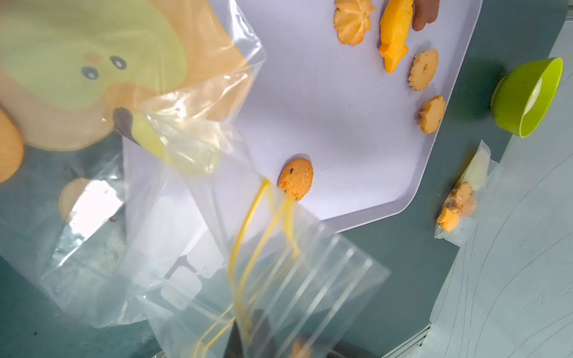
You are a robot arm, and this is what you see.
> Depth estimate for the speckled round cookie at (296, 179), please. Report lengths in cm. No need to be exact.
26
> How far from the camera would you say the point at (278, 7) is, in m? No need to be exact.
0.19
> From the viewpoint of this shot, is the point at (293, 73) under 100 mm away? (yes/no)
No.
